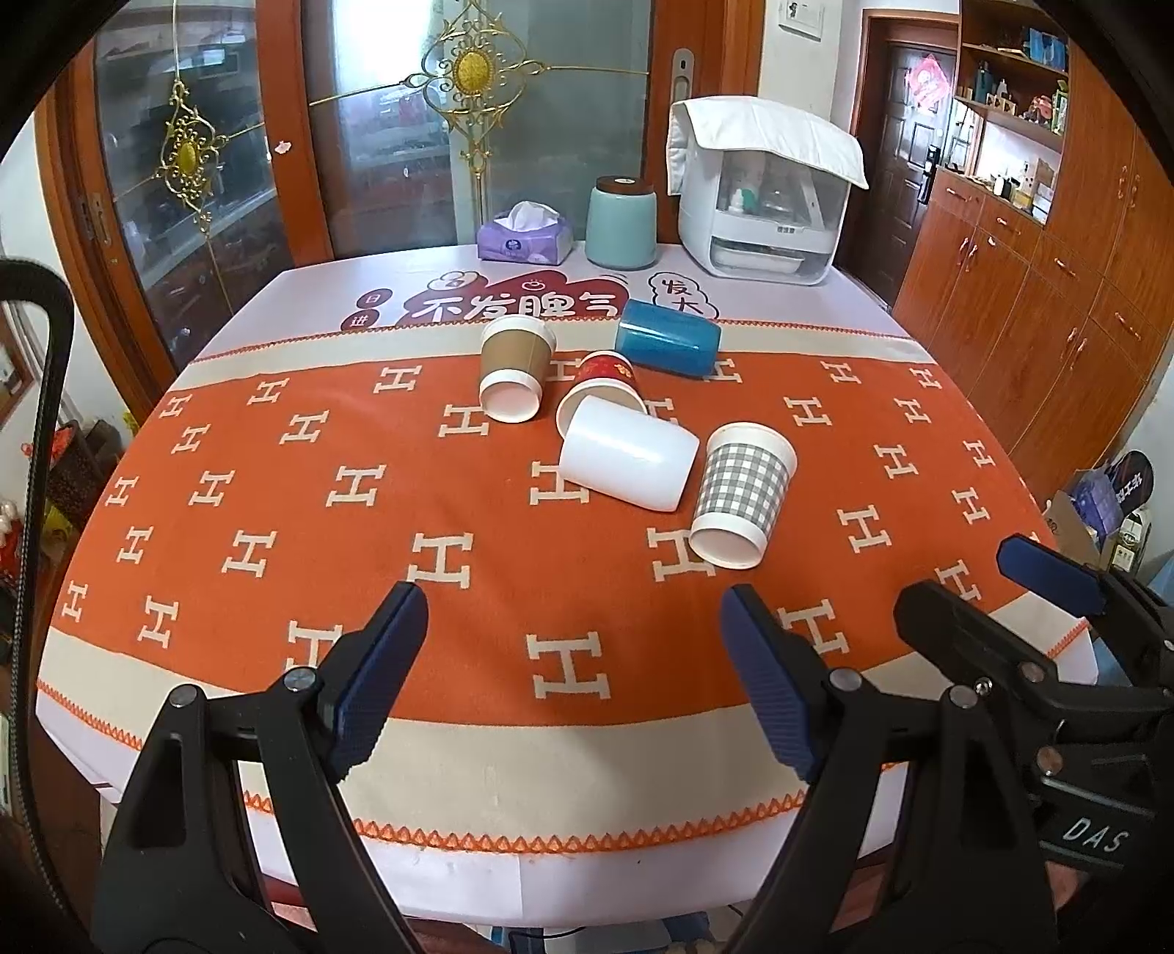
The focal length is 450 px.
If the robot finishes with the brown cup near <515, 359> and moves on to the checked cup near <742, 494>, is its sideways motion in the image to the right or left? right
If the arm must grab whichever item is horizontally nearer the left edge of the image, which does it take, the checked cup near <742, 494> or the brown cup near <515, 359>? the brown cup
